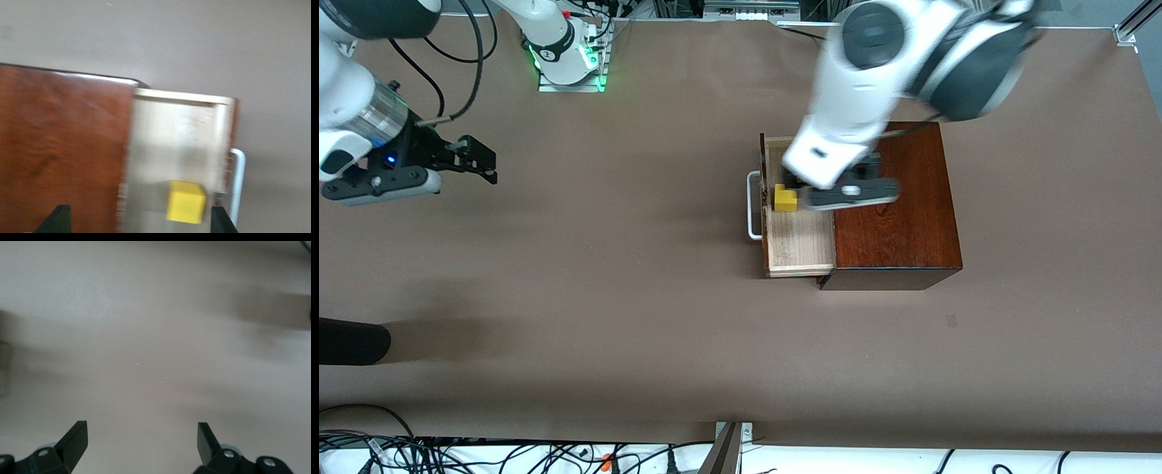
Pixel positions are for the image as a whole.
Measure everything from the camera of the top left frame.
Input: For point [67, 179] and the pale tray located at [172, 136], which is farther from the camera?
Output: The pale tray located at [172, 136]
Input: I need to know which is nearer the camera, point [126, 215] or the block located at [185, 203].
Output: The block located at [185, 203]
Input: How far does point [243, 230] lie from the point of view of this shot? In cm, please.
Output: 53.4 cm
Input: From where this photo was taken, how far away is point [123, 114]? In cm, please.
Output: 31.2 cm
Input: I'm checking: point [46, 64] further than 30 cm from the camera? Return a boolean.
Output: True
Input: Which one's further back, point [120, 111] or point [211, 35]?
Output: Point [211, 35]
Input: If I drew a straight line from the block located at [185, 203] to the pale tray located at [172, 136], how long would it be? In cm, please.
Output: 10.9 cm
